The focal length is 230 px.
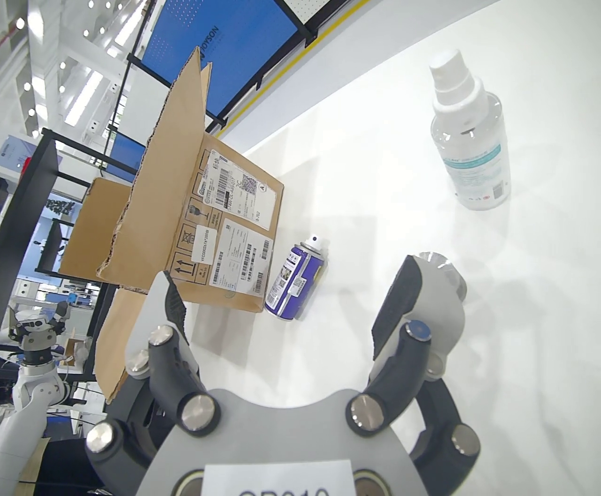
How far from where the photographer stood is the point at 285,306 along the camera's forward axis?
0.931 feet

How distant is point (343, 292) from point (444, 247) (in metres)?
0.116

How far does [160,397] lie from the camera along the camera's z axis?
6.3 centimetres

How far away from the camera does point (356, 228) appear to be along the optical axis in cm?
28.6

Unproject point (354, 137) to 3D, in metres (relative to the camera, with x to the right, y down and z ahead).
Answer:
(0.085, -0.160, 0.334)

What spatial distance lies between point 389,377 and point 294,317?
0.260 metres

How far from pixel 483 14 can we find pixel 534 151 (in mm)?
209

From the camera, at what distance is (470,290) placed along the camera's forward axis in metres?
0.186

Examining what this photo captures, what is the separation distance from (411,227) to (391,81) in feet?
0.754

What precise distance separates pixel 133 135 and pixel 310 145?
373.3cm

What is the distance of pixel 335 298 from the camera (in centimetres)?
27.9

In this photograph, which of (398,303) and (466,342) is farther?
(466,342)

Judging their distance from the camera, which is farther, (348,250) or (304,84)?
(304,84)

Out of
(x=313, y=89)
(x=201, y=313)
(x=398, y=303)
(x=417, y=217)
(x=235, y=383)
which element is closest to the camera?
(x=398, y=303)

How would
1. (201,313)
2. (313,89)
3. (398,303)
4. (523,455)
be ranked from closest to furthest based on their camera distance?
(398,303), (523,455), (201,313), (313,89)

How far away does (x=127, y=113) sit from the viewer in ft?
8.910

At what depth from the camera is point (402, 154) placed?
268 millimetres

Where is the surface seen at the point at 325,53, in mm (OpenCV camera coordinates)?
(232, -1548, 1754)

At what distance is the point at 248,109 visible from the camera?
2583 mm

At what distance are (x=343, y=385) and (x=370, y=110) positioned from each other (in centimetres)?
36.3

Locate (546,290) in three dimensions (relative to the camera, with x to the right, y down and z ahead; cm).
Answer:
(18.0, 3.2, 15.2)

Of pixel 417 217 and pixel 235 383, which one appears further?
pixel 235 383

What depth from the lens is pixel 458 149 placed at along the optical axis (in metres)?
0.139
